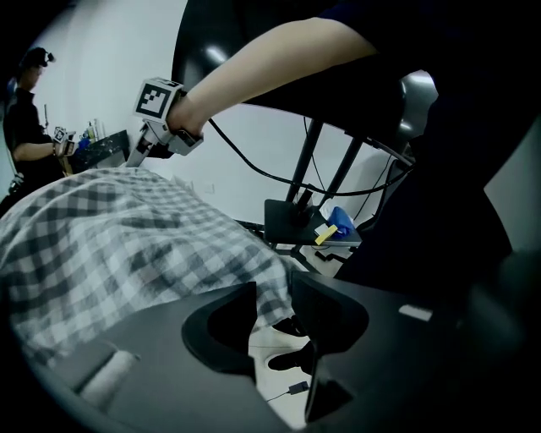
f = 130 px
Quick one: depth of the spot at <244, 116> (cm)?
From the viewpoint of this photo, the spot at <244, 116> is 63.1 cm away.
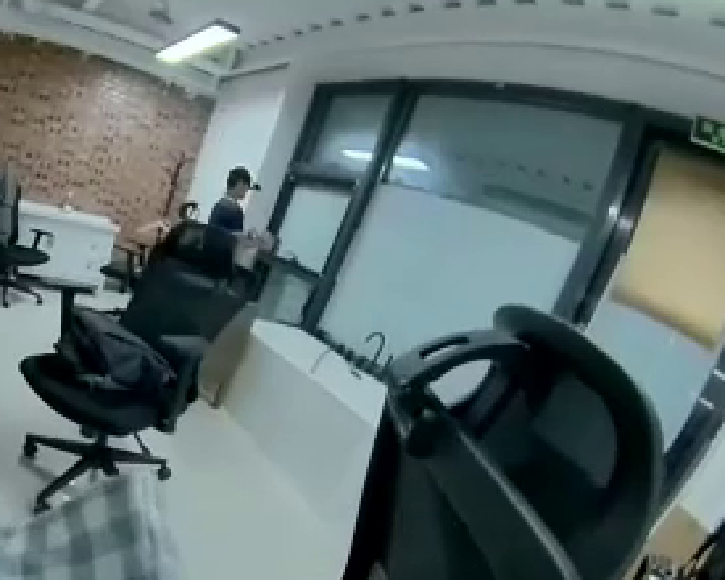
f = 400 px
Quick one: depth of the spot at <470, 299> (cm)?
From the viewpoint of this photo, the spot at <470, 299> is 260.2 cm away.
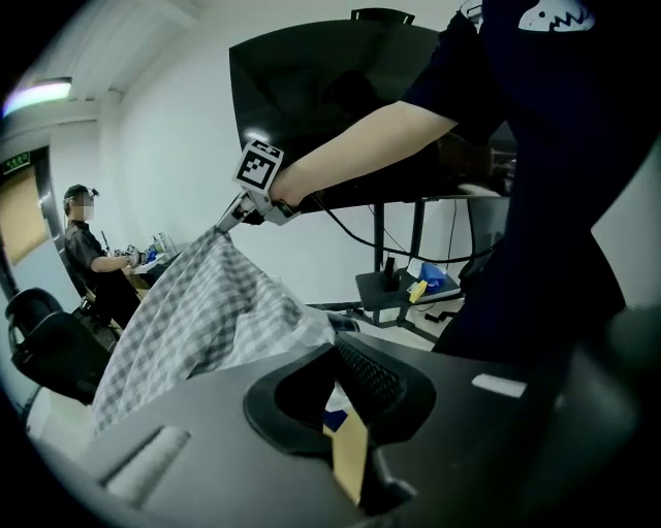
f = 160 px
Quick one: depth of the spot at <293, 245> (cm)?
From the viewpoint of this photo, the spot at <293, 245> is 109.3 cm away.
